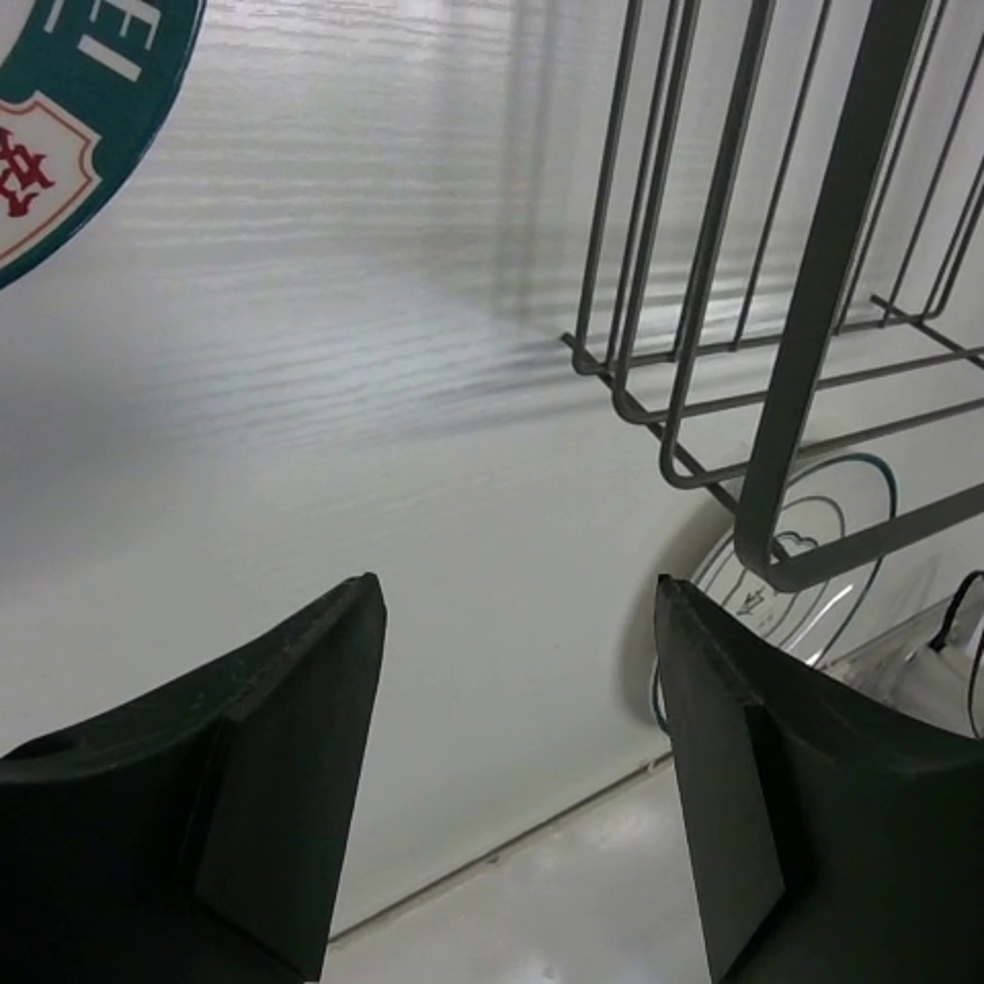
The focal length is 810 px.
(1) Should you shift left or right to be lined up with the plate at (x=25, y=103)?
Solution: left
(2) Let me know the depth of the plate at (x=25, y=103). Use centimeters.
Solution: 14.7
